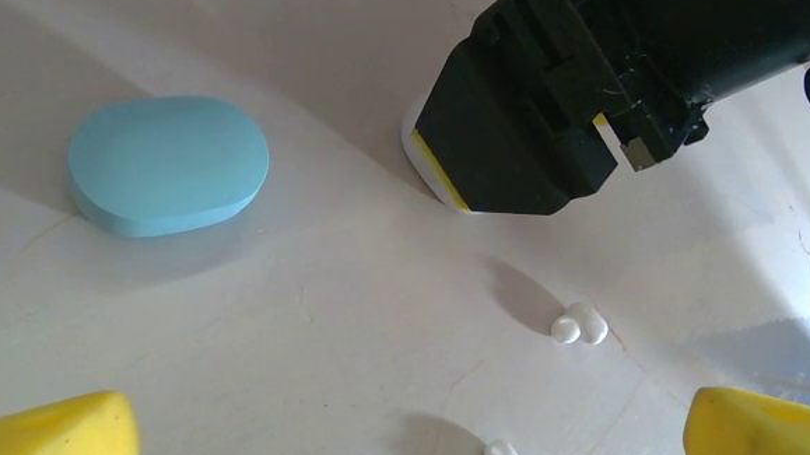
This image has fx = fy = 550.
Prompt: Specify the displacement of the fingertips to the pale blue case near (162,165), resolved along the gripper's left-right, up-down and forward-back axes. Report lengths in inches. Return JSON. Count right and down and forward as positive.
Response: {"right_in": -2.9, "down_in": -0.5, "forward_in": 3.3}

